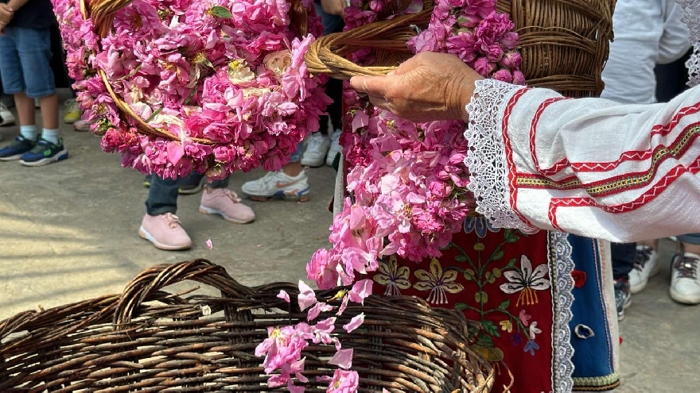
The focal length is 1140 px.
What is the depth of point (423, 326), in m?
2.285
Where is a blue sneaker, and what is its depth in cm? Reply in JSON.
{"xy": [44, 154], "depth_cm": 463.7}
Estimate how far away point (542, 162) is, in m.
1.941
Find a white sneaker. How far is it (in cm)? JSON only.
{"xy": [278, 187], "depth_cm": 423.1}
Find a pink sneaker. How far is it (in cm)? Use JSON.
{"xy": [225, 206], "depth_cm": 402.6}
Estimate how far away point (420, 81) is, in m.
2.041
